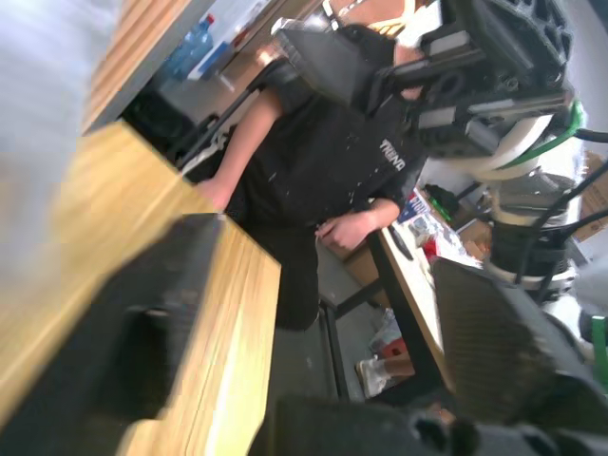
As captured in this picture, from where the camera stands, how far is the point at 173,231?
3.33 inches

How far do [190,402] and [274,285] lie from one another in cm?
20.1

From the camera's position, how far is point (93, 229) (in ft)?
1.098

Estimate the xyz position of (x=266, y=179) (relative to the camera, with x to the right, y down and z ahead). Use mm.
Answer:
(-89, -122, 891)

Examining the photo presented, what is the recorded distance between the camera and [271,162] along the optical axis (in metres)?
0.885

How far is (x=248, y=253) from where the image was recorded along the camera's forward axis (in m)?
0.479

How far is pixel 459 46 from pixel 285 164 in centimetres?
74.8

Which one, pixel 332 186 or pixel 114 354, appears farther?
pixel 332 186

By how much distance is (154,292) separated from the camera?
0.206ft

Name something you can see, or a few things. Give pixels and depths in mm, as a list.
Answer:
- person [323, 161]: 882 mm

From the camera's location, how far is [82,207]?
1.122 feet

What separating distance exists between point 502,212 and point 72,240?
0.342 m

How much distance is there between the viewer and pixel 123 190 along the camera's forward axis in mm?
401

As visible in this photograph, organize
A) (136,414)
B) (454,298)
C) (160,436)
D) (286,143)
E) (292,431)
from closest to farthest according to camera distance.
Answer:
1. (292,431)
2. (136,414)
3. (454,298)
4. (160,436)
5. (286,143)

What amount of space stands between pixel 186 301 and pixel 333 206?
2.917ft

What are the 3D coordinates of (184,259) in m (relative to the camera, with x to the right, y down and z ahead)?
(-0.023, 0.006, 0.074)

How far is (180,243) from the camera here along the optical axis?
0.258 feet

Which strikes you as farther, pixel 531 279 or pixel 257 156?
pixel 257 156
